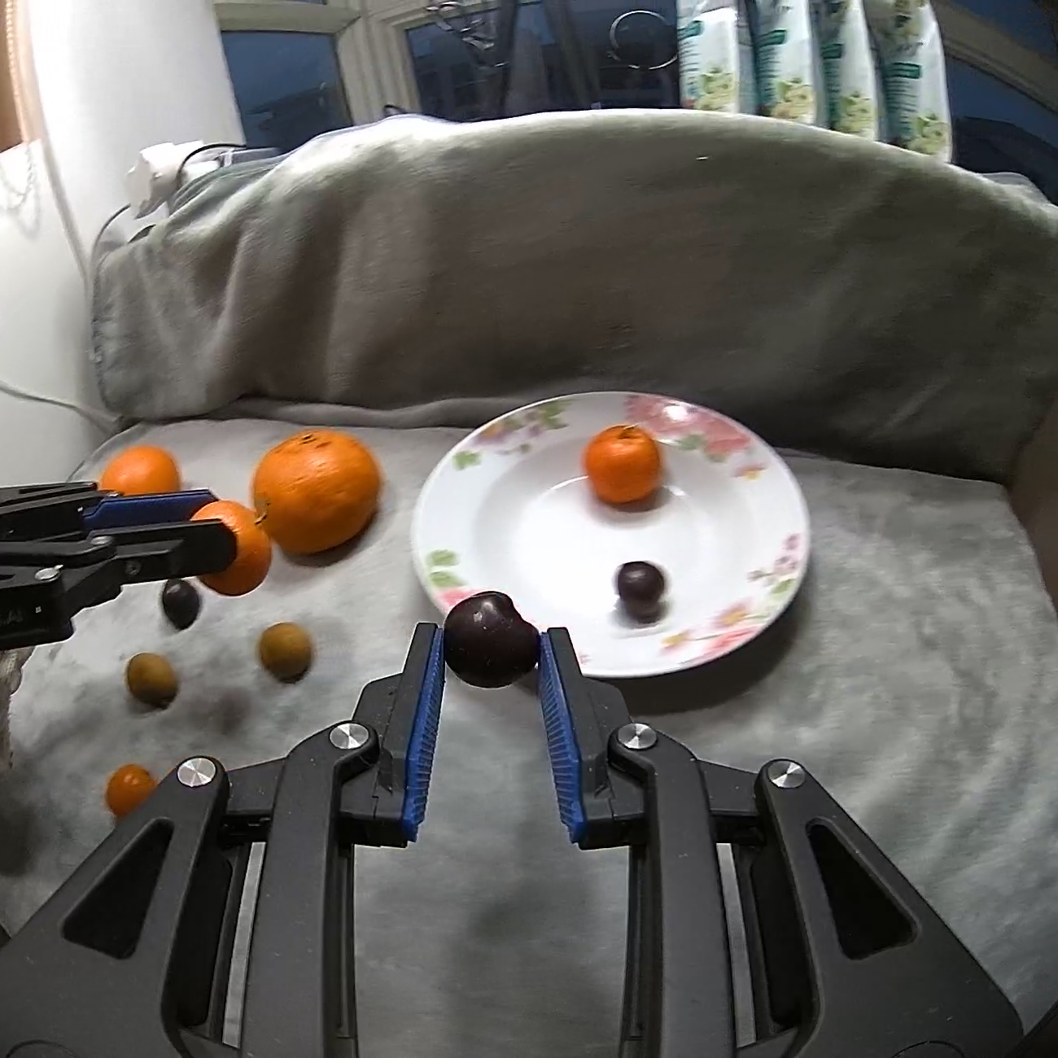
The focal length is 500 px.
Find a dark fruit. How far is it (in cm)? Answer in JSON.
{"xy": [181, 602], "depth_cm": 23.7}
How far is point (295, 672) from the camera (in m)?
0.21
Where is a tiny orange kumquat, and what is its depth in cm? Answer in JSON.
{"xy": [128, 788], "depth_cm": 14.5}
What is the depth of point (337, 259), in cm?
29.1
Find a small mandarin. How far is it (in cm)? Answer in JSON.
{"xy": [622, 464], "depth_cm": 23.2}
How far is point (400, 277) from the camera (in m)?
0.27
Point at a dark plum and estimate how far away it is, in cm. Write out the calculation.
Position in the image: (488, 638)
Edge pixels: (456, 605), (519, 679)
Span in pixels = √((519 − 456)² + (679 − 605)²) = 97 px
True span ≈ 2.4 cm
Distance = focal length × true span / span in pixels = 500 × 2.4 / 97 = 12.4 cm
